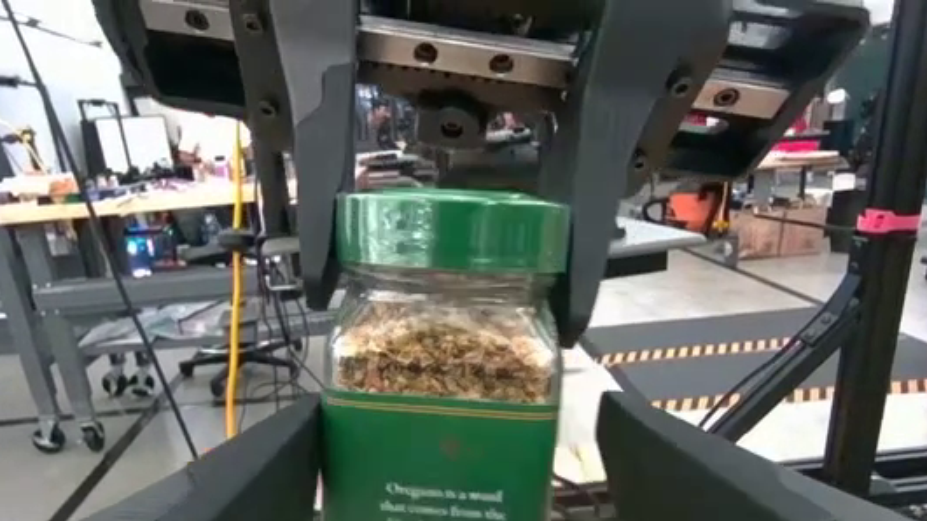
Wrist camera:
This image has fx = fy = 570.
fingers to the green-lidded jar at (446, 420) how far It measures 0.019 m.
